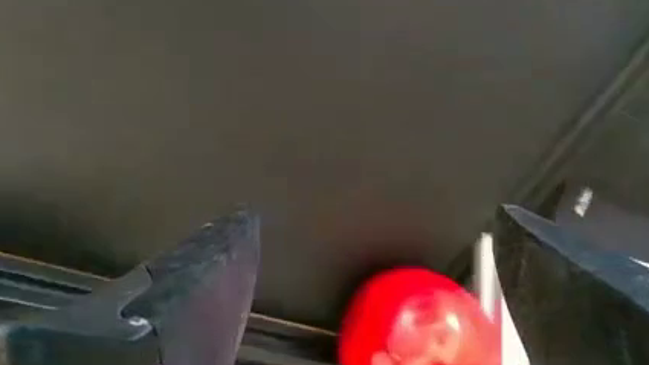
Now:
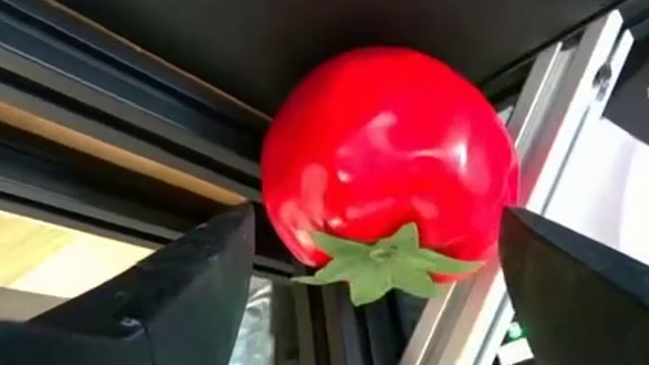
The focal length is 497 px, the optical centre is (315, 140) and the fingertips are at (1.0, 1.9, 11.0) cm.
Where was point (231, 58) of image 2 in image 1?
[297, 301]
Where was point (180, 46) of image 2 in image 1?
[266, 304]
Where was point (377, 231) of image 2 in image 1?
out of view
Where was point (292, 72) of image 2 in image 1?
[337, 300]
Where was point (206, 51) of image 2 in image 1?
[284, 304]
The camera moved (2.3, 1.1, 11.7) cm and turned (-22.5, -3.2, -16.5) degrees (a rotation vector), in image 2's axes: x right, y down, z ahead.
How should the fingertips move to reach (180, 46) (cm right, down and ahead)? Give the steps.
Same point in image 1: (266, 304)
Lens distortion: small
Corrected for the turn = (266, 304) rotated by (22.5, 3.2, 16.5) degrees = (280, 90)
Shift in x = 280 − 180 = 100 px
Pixels from centre = 280 − 315 = -35 px
Depth = (focal length × move right − pixels from centre × move ahead) / shift = (497 × 2.3 − (-35) × 11.7) / 100 = (1143.1 − (-409.5)) / 100 = 1552.6 / 100 = 15.5 cm
Right of the camera = (x − centre x) × depth / focal length = (180 − 315) × 15.5 / 497 = -4.2 cm
Down from the camera = (y − centre y) × depth / focal length = (46 − 140) × 15.5 / 497 = -2.9 cm
Offset = (right, down, depth) − fingertips = (-4.2, -2.9, 15.5) − (1.0, 1.9, 11.0) = (-5.2, -4.8, 4.5) cm
Between the fingers? no
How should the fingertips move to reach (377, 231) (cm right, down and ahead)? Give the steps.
Same point in image 1: out of view, so can't triangulate
Estimated depth ≈ 11.3 cm
Right of the camera = (x − centre x) × depth / focal length = (377 − 315) × 11.3 / 497 = 1.4 cm
Down from the camera = (y − centre y) × depth / focal length = (231 − 140) × 11.3 / 497 = 2.1 cm
Offset = (right, down, depth) − fingertips = (1.4, 2.1, 11.3) − (1.0, 1.9, 11.0) = (0.4, 0.2, 0.3) cm
Between the fingers? yes
